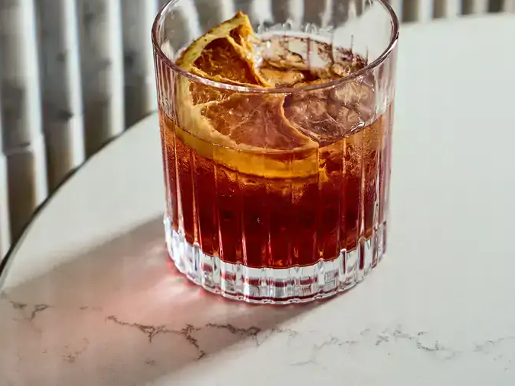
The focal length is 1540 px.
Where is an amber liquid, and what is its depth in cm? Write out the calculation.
Location: (281, 203)
Opposite edges: (167, 210), (386, 192)
Size in pixels = √((386 - 167)² + (210 - 192)²) = 220 px
Real size ≈ 7.6 cm
Distance from the camera = focal length × real size / size in pixels = 1540 × 7.6 / 220 = 53.2 cm
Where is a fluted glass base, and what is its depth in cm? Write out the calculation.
Location: (276, 279)
Opposite edges: (178, 269), (369, 271)
Size in pixels = √((369 - 178)² + (271 - 269)²) = 191 px
Real size ≈ 6.7 cm
Distance from the camera = focal length × real size / size in pixels = 1540 × 6.7 / 191 = 54.0 cm
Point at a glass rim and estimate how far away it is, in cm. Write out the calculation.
Location: (283, 88)
Opposite edges: (151, 36), (398, 31)
Size in pixels = √((398 - 151)² + (36 - 31)²) = 247 px
Real size ≈ 8.4 cm
Distance from the camera = focal length × real size / size in pixels = 1540 × 8.4 / 247 = 52.4 cm
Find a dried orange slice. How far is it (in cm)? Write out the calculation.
Location: (238, 113)
Opposite edges: (196, 41), (281, 177)
Size in pixels = √((281 - 196)² + (177 - 41)²) = 160 px
Real size ≈ 5.3 cm
Distance from the camera = focal length × real size / size in pixels = 1540 × 5.3 / 160 = 51.0 cm
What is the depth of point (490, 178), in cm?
58.6
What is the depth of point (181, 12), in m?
0.557
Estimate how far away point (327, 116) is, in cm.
50.8
